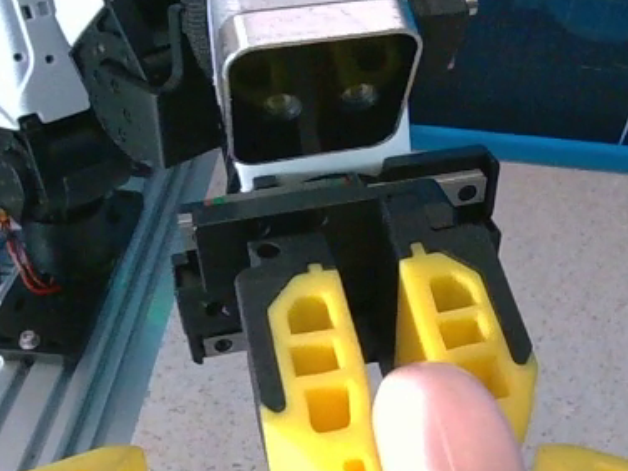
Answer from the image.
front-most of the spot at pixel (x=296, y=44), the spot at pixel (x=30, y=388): the spot at pixel (x=296, y=44)
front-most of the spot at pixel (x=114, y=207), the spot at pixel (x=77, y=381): the spot at pixel (x=77, y=381)
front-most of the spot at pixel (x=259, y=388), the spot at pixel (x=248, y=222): the spot at pixel (x=259, y=388)
